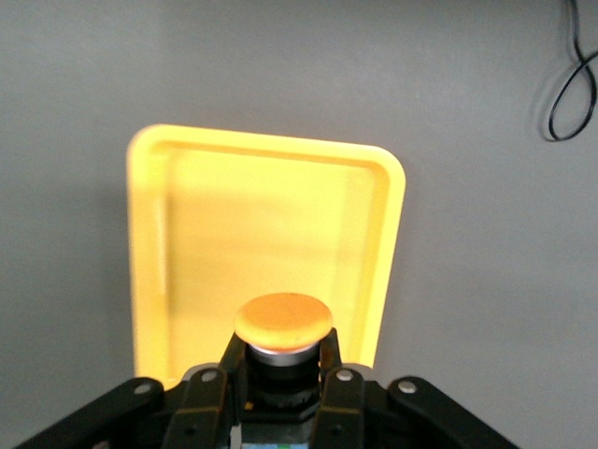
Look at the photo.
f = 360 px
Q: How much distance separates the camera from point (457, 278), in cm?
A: 40.6
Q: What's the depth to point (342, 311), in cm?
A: 41.6
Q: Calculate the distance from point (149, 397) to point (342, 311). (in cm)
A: 32.6
